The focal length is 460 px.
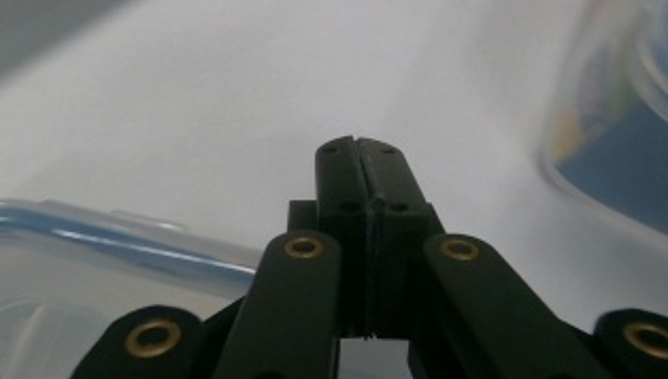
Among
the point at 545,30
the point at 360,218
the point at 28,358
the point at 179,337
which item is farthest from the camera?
the point at 545,30

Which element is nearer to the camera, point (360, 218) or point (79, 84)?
point (360, 218)

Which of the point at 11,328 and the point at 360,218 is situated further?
the point at 11,328

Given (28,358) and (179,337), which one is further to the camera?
(28,358)

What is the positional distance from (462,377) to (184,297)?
0.086 m

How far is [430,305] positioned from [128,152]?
119 millimetres

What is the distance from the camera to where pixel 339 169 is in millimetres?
102

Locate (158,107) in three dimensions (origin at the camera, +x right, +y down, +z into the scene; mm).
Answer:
(-61, -29, 160)

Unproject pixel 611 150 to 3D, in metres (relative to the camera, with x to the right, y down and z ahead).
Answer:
(0.103, -0.015, 0.173)

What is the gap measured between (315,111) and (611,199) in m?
0.110

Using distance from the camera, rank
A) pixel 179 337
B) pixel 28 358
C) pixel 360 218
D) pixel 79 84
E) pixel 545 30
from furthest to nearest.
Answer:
pixel 545 30
pixel 79 84
pixel 28 358
pixel 360 218
pixel 179 337

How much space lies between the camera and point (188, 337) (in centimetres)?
6.1

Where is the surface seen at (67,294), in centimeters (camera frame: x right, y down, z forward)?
(-7.8, 3.1, 13.3)

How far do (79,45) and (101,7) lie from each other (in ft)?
0.062

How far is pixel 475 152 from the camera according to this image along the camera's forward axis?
6.56 inches

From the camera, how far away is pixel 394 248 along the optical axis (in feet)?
0.276

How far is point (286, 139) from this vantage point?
16.1 centimetres

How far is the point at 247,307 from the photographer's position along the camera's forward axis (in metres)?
0.064

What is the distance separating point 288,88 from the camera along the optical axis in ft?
0.552

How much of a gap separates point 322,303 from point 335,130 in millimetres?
105

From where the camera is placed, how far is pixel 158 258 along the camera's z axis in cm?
13.5

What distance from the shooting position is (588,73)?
186mm

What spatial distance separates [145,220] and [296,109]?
6.4 centimetres
